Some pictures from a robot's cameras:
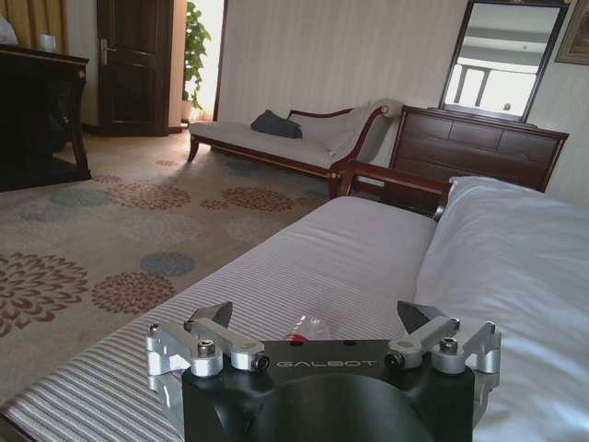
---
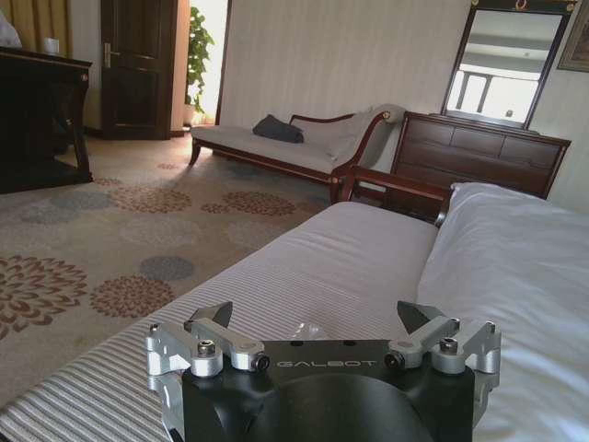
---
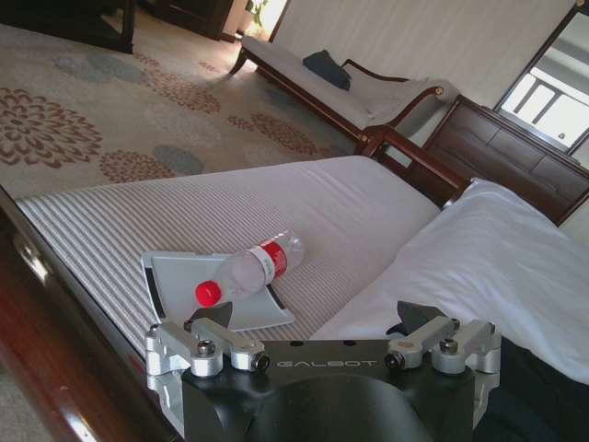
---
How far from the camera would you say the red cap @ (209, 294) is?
approx. 0.46 meters

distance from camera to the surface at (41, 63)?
approx. 1.77 meters

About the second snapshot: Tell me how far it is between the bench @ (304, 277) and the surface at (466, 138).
approx. 2.43 meters

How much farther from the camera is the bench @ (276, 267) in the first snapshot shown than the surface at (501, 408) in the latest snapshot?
0.53 meters

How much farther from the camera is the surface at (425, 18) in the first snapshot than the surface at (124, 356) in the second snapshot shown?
2.54 meters

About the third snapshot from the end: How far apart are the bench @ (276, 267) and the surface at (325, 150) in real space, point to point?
approx. 2.41 meters

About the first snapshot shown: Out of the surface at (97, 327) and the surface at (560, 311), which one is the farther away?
the surface at (97, 327)

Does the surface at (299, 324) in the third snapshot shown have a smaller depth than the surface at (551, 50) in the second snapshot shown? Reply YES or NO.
YES

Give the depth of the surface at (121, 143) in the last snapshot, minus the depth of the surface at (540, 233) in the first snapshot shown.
0.69 meters

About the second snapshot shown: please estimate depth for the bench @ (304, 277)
approx. 0.86 meters

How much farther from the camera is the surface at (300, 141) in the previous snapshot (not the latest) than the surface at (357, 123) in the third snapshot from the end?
0.67 meters

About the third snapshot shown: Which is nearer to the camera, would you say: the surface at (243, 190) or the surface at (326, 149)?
the surface at (243, 190)

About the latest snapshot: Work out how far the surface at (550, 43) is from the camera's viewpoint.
approx. 2.77 meters

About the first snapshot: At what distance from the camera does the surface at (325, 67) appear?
approx. 3.52 meters

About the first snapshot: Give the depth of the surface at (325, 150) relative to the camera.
approx. 3.14 meters

